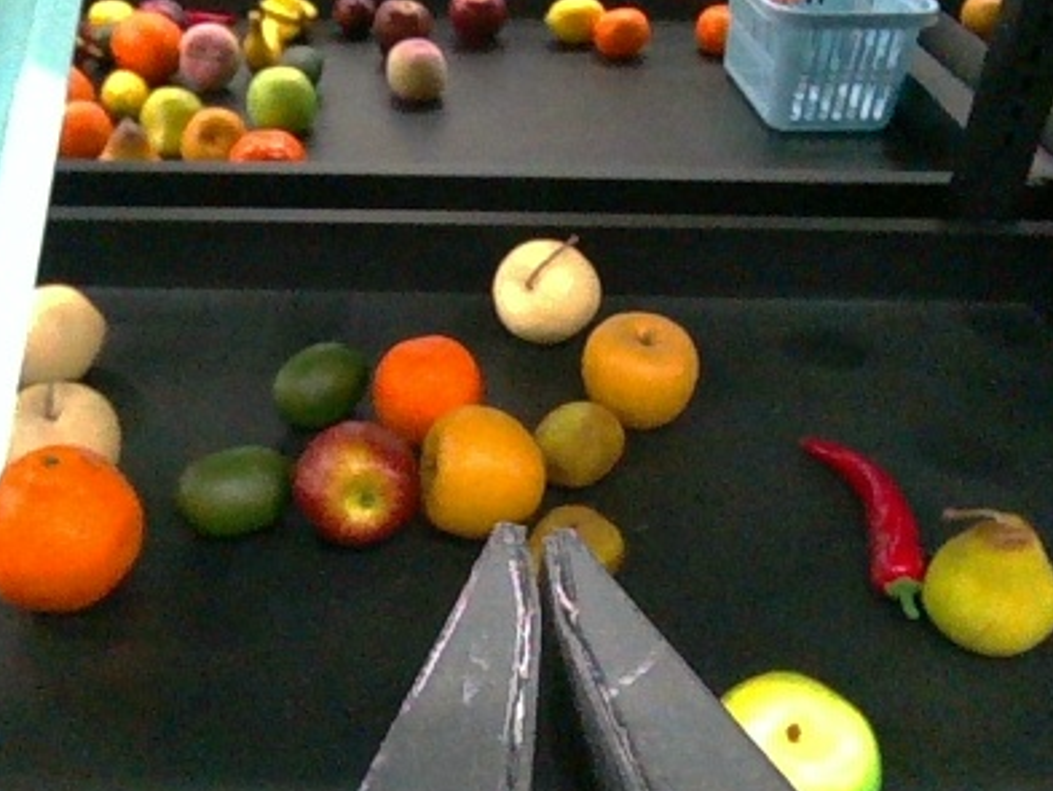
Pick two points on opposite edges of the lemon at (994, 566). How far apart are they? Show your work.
Actual size: about 7.9 cm
Edges: (994, 513), (994, 655)
Apparent size = 655 - 513 = 142 px
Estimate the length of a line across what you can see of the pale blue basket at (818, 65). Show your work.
Actual size: about 25.8 cm
Edges: (733, 18), (940, 12)
Apparent size = sqrt((940 - 733)^2 + (18 - 12)^2) = 207 px
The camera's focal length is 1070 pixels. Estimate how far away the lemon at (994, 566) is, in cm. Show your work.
Depth = focal length * actual size / apparent size = 1070 * 7.9 / 142 = 59.5 cm
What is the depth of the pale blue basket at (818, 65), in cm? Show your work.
Depth = focal length * actual size / apparent size = 1070 * 25.8 / 207 = 133.4 cm
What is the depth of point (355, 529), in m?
0.66
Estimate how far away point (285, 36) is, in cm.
167.2
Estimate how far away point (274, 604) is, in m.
0.65
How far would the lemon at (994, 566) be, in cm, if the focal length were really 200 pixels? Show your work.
Depth = focal length * actual size / apparent size = 200 * 7.9 / 142 = 11.1 cm
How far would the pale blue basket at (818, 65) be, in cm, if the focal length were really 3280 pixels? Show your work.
Depth = focal length * actual size / apparent size = 3280 * 25.8 / 207 = 408.8 cm
